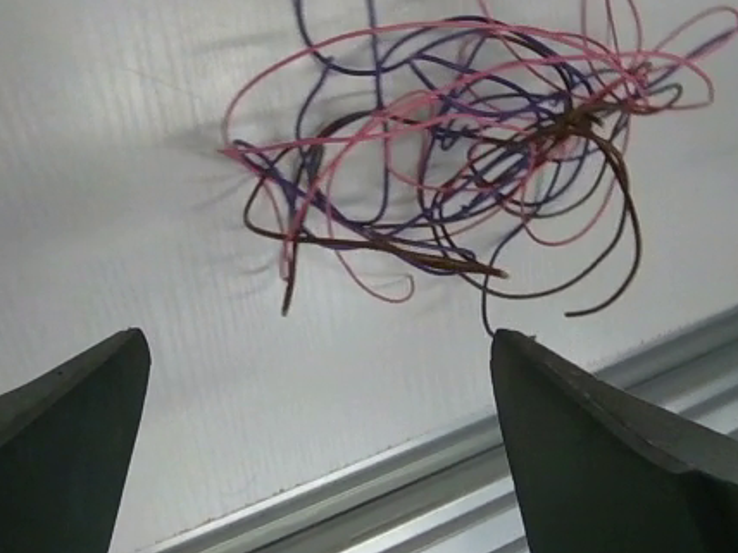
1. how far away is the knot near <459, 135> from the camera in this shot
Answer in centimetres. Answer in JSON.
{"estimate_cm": 26.9}
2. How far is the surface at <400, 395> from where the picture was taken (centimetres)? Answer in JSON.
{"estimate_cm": 29.0}
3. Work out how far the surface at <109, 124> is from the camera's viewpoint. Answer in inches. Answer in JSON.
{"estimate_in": 8.2}
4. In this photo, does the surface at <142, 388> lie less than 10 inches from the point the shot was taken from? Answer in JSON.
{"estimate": true}
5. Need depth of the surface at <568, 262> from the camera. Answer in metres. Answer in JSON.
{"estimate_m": 0.313}
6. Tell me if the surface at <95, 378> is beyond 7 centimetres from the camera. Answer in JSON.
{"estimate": true}
